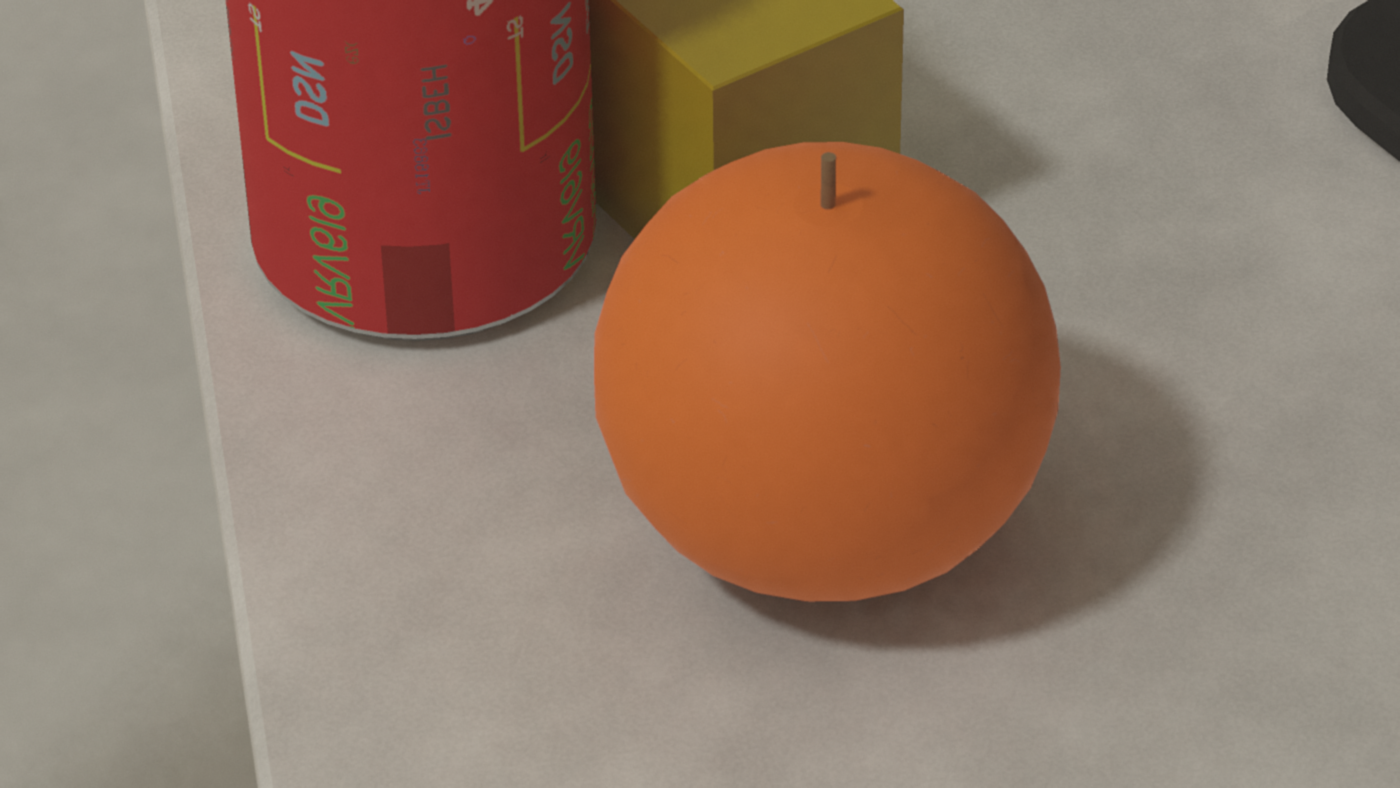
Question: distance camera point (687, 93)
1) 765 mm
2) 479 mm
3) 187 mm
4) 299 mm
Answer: 1

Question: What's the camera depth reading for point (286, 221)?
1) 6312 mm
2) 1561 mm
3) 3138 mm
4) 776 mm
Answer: 4

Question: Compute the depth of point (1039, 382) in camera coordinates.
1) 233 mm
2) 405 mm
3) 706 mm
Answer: 3

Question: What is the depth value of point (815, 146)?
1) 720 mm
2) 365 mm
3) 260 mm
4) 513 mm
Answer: 1

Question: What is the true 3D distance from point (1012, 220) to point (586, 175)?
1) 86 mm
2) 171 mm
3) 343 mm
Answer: 1

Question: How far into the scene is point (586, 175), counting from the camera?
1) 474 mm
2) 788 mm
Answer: 2

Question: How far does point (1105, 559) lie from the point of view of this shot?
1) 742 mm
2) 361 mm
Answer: 1

